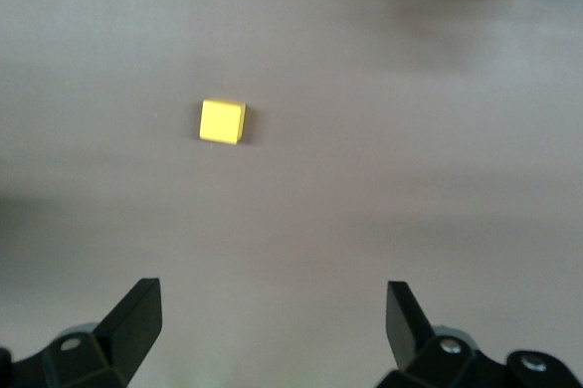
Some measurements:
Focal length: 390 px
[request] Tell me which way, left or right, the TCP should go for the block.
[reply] Left, that's it.
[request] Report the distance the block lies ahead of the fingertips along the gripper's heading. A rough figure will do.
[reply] Close to 35 cm.
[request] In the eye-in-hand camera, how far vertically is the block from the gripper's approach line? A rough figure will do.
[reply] Offset is 6 cm up.
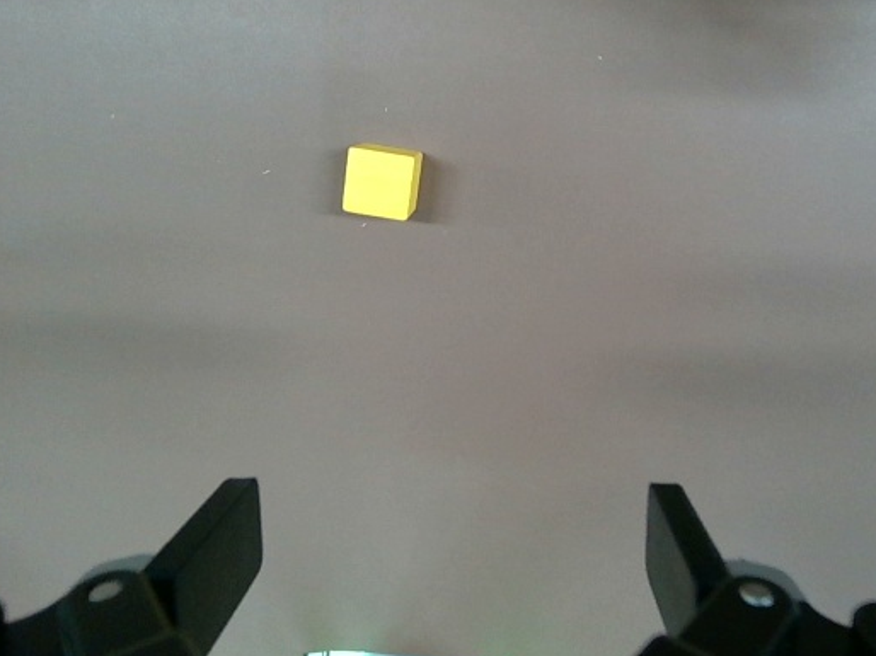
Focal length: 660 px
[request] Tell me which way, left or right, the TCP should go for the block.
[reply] Left, that's it.
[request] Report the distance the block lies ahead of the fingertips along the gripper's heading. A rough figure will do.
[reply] Close to 34 cm.
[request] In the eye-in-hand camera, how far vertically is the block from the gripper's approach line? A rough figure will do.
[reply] Offset is 8 cm up.
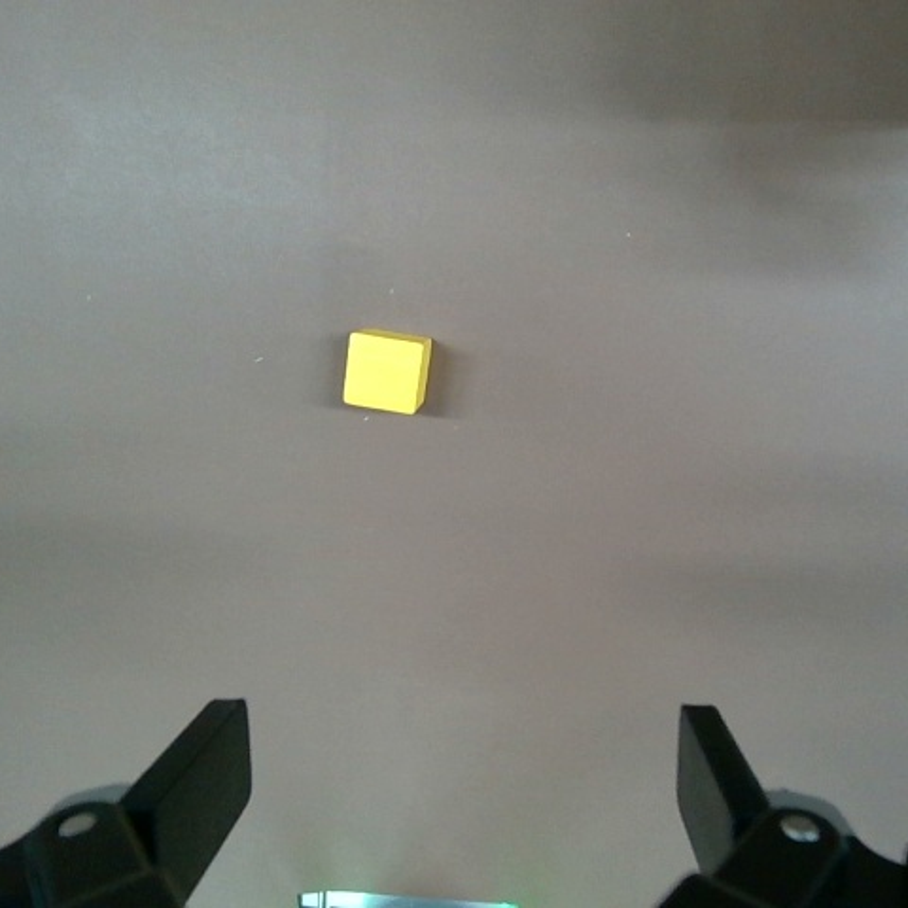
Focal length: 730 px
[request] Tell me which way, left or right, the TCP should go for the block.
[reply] Left, that's it.
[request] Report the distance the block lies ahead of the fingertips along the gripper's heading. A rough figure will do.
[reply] Close to 34 cm.
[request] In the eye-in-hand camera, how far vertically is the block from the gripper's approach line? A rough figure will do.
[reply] Offset is 8 cm up.
